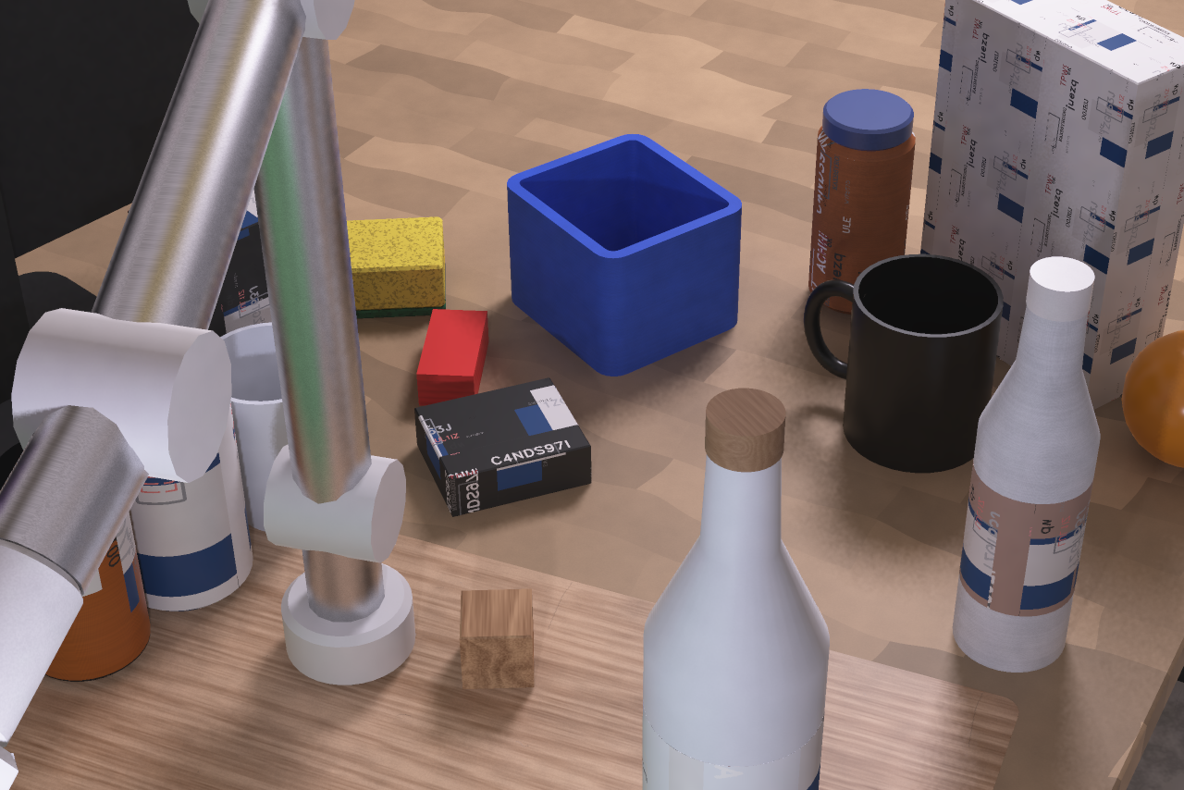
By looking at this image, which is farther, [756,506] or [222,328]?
[222,328]

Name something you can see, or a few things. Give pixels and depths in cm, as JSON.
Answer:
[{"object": "block", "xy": [452, 355], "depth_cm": 128.4}, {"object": "bin", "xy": [637, 281], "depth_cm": 127.1}]

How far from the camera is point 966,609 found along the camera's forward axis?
108.8cm

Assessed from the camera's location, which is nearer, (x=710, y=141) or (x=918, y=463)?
(x=918, y=463)

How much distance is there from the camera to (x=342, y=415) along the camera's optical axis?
3.274ft

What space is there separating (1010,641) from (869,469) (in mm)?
180

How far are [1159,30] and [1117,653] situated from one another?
0.358m

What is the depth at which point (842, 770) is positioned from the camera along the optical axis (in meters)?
1.036

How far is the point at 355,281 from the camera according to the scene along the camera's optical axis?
4.402 ft

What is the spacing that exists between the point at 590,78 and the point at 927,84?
26.2 cm

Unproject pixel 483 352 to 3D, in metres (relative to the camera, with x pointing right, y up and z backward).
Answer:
(-0.069, 0.027, -1.311)

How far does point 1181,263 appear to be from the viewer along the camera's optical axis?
4.601ft

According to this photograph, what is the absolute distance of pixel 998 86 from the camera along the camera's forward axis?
1.225 metres

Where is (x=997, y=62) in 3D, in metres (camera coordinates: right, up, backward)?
(0.238, 0.196, -1.219)

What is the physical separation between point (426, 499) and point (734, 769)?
41.3 cm

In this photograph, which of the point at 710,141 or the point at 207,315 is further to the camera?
the point at 710,141

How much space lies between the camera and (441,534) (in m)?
1.185

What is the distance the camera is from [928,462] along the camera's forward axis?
48.04 inches
